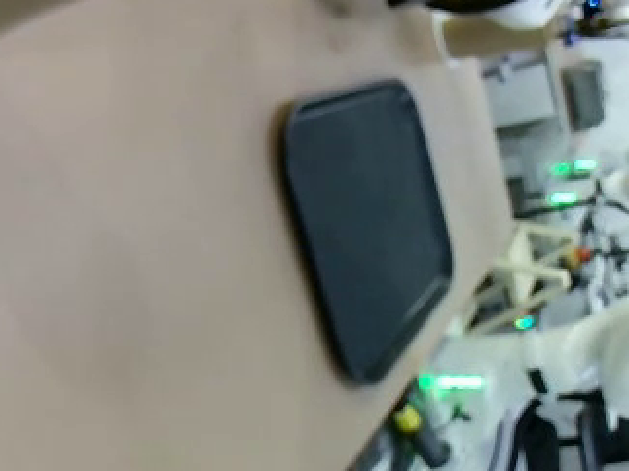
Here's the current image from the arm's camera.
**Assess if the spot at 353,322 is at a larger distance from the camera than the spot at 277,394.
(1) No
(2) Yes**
(2) Yes

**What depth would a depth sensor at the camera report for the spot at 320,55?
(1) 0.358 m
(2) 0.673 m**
(2) 0.673 m

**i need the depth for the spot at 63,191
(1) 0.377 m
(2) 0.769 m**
(1) 0.377 m

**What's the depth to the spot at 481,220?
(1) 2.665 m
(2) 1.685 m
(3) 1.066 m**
(3) 1.066 m

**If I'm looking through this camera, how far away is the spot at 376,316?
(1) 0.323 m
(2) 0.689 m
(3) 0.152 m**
(2) 0.689 m

